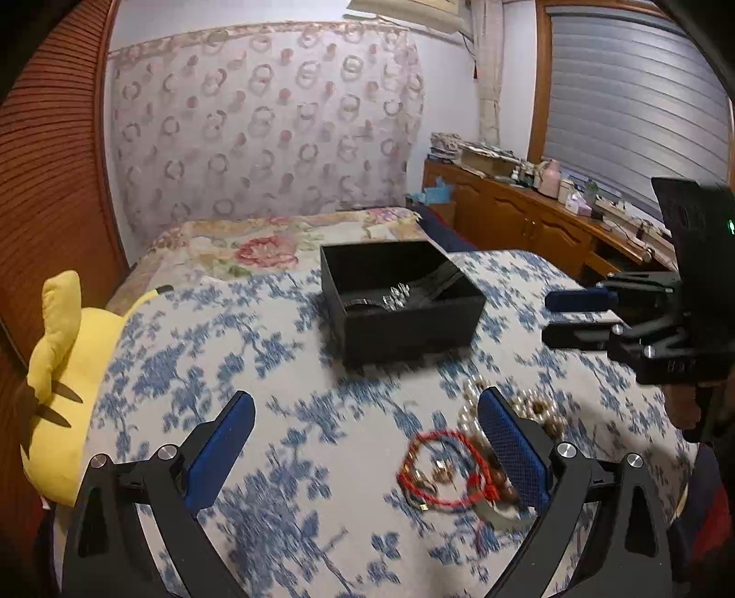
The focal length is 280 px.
Question: Figure out the depth difference between the spot at pixel (396,112) and the closer spot at pixel (605,378)
In cm, please.
Answer: Approx. 149.6 cm

Question: which one is more distant the spot at pixel (444,548) or the spot at pixel (431,267)
Answer: The spot at pixel (431,267)

Question: Quick one: depth of the spot at pixel (459,532), in cm?
Answer: Approx. 12.7 cm

Question: Give an estimate of the distance between the spot at pixel (396,112) and the spot at pixel (459,532). In cm, please.
Answer: Approx. 229.3 cm

Question: If you measured from the camera, would the spot at pixel (377,171) or the spot at pixel (422,536) be closer?
Answer: The spot at pixel (422,536)

